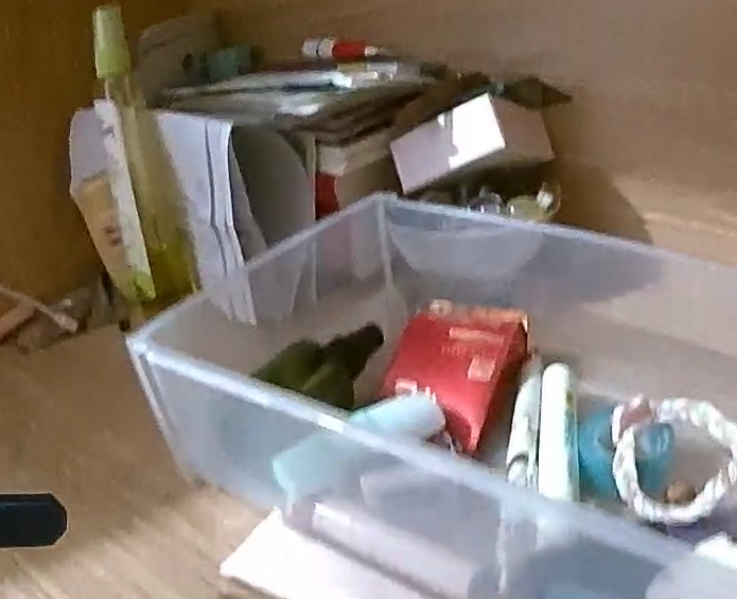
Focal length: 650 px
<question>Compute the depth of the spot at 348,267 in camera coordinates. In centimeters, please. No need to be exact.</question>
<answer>I'd estimate 34 cm.</answer>
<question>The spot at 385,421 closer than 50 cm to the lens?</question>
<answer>Yes.</answer>
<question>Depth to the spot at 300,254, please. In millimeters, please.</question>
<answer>About 316 mm.</answer>
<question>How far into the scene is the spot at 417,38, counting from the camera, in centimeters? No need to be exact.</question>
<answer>I'd estimate 44 cm.</answer>
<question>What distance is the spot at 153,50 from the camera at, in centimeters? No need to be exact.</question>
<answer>I'd estimate 47 cm.</answer>
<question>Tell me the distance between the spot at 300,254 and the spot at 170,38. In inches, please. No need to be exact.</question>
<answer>About 11 in apart.</answer>
